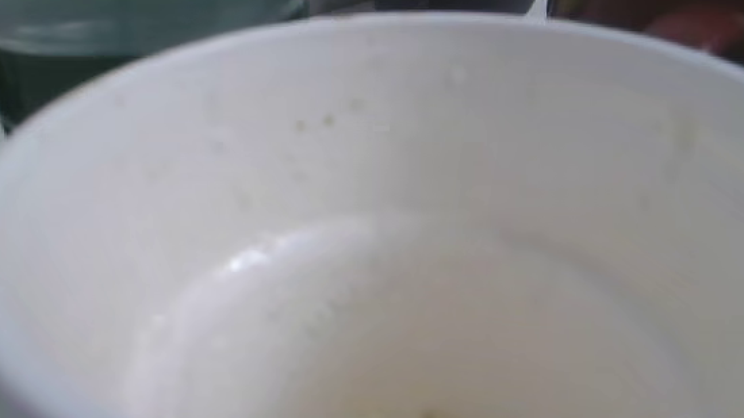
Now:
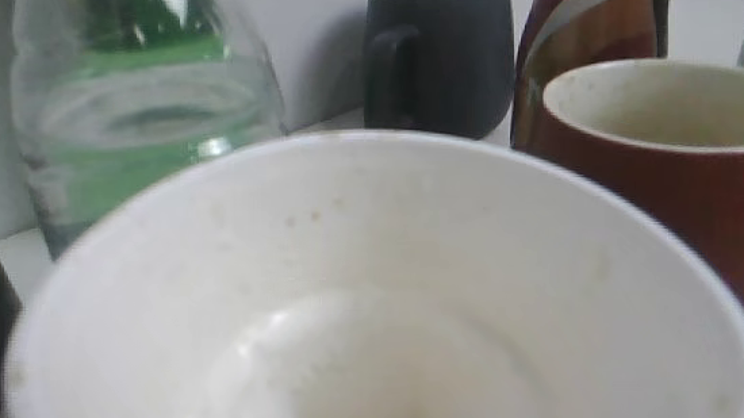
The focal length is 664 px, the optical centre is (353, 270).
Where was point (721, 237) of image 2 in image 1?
out of view
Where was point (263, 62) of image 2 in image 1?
out of view
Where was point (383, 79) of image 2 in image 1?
out of view
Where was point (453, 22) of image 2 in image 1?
out of view
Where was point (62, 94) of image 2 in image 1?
out of view
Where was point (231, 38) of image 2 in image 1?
out of view
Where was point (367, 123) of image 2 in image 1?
[377, 2]
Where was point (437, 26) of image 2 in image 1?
out of view
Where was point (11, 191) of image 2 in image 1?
out of view
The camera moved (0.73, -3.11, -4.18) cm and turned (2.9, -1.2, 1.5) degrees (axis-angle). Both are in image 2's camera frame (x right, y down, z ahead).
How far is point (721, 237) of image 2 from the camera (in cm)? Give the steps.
Same point in image 1: out of view, so can't triangulate
Estimated depth ≈ 17.7 cm
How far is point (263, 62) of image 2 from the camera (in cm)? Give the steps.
Same point in image 1: out of view, so can't triangulate
Estimated depth ≈ 39.3 cm
